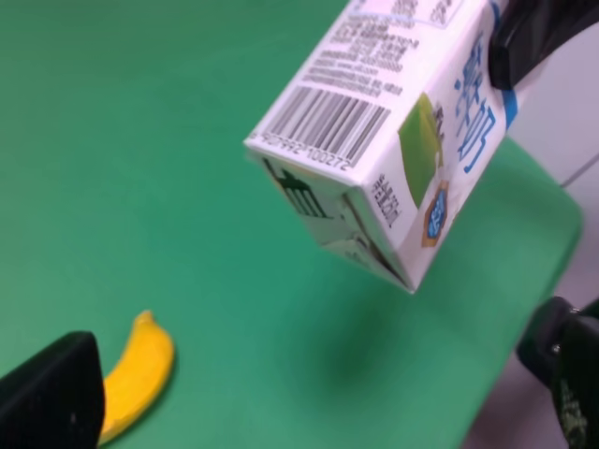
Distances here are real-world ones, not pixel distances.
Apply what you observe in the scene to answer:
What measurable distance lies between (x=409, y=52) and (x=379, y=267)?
6.3 centimetres

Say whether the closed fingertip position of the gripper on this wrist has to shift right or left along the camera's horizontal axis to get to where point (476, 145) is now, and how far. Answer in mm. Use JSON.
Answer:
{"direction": "right", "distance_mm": 50}

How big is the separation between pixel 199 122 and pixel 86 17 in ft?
0.478

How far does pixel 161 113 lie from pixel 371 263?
37.7cm

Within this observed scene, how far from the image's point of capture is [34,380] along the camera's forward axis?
100mm

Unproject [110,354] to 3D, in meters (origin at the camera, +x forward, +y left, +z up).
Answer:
(0.359, 0.122, -0.080)

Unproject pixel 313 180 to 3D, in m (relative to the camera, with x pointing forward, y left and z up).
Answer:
(0.138, -0.002, 0.012)

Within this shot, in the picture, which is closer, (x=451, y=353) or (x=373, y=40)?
(x=373, y=40)

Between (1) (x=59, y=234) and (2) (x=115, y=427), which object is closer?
(2) (x=115, y=427)

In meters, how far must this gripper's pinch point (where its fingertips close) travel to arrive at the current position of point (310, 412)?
0.275

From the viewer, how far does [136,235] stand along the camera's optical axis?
16.47 inches

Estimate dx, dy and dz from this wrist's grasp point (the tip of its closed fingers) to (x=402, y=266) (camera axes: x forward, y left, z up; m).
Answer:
(0.035, -0.024, 0.019)

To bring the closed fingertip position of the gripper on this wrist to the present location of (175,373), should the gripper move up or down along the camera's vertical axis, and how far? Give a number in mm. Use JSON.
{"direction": "down", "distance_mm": 64}

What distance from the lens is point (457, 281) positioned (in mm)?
464

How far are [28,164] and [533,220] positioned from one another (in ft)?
1.446

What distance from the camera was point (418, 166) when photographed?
0.145 metres

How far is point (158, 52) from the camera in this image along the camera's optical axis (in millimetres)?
545

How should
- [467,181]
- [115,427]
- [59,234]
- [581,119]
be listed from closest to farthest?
[467,181]
[115,427]
[59,234]
[581,119]

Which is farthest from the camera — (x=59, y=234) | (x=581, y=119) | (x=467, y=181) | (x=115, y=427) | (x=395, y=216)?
(x=581, y=119)

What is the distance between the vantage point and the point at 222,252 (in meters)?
0.440

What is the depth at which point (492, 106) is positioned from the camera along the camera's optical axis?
0.579ft

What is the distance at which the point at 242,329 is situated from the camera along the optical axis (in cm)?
40.7

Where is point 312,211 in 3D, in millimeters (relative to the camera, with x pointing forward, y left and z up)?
(162, -2, 5)

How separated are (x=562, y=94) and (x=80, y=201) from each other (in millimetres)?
556

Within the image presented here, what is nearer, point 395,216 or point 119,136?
point 395,216

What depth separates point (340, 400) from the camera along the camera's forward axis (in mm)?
382

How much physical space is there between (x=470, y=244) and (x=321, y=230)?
13.73 inches
